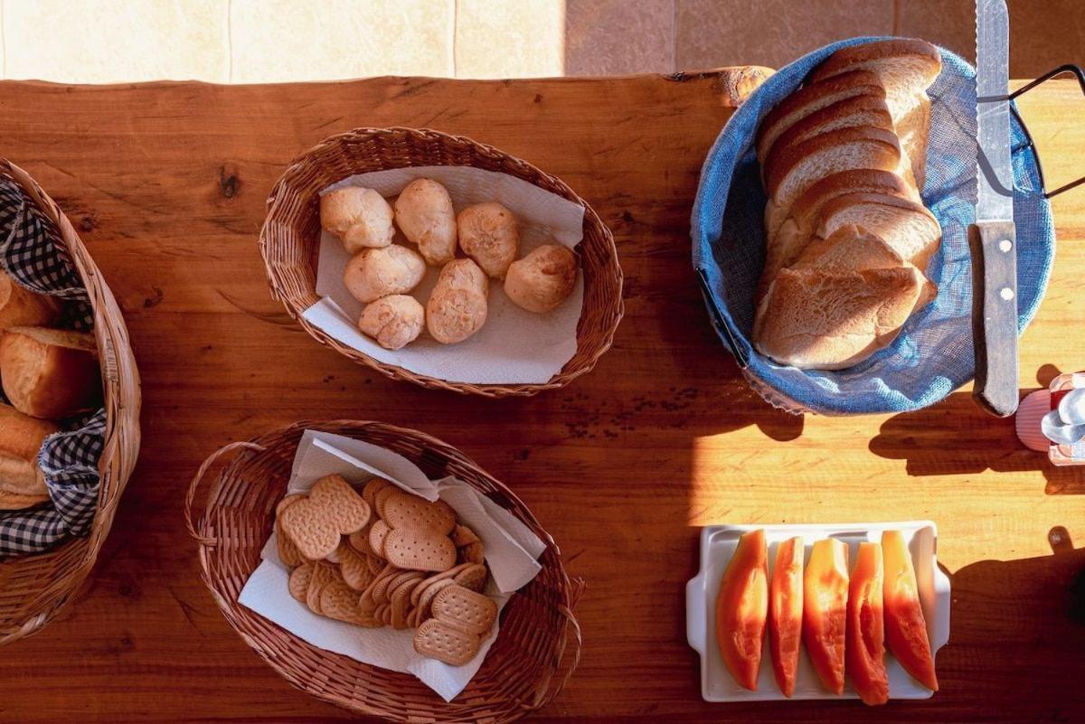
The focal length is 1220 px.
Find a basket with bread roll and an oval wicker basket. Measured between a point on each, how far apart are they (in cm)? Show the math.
Basket with bread roll: pixel (855, 230), depth: about 92.6 cm
Oval wicker basket: pixel (423, 151), depth: about 99.6 cm
Difference in the image plane: about 34.1 cm
Depth difference = 99.6 - 92.6 = 7.0 cm
Distance = sqrt(difference in the image plane^2 + depth difference^2) = sqrt(34.1^2 + 7.0^2) = 34.8 cm
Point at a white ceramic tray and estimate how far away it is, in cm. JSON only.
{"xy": [805, 676], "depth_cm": 104.1}
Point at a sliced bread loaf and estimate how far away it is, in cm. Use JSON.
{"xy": [834, 314], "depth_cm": 93.0}
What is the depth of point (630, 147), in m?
1.052
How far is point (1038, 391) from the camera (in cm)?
104.2
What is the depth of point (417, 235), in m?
1.004
